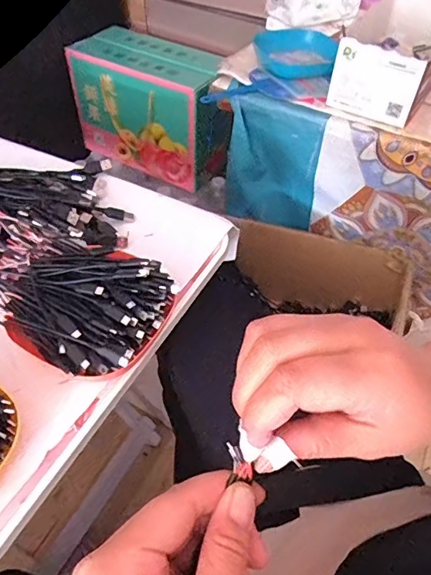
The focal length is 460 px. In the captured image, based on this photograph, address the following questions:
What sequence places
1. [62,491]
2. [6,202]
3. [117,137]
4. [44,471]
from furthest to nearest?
[117,137], [62,491], [6,202], [44,471]

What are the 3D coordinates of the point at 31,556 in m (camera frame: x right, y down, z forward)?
(-0.308, 0.450, 0.767)

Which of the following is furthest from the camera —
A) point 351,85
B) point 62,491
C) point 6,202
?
point 62,491

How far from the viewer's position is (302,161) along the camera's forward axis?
2.431 ft

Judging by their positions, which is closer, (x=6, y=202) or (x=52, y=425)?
(x=52, y=425)

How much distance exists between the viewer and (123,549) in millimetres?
175

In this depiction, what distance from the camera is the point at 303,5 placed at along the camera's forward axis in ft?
2.571

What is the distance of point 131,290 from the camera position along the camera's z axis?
15.69 inches

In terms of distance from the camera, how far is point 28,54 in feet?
3.047

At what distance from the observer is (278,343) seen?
0.681 feet

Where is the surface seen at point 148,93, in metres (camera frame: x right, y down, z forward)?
(-0.131, -0.380, 0.897)

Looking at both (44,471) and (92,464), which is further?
(92,464)

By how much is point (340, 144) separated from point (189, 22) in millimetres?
488

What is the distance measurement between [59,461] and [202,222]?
11.87 inches

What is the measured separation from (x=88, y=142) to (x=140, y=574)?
1.050m

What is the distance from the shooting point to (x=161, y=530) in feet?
0.610

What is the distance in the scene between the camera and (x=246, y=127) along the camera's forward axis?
2.436 ft

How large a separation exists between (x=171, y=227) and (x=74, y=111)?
65.7 centimetres

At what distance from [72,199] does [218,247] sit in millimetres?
172

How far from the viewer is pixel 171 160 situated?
99.0cm

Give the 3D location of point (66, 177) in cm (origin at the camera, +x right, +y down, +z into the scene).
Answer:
(-17.6, -13.0, 54.2)

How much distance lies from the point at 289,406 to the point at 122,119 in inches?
36.42

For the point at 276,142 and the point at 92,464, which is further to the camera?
the point at 92,464
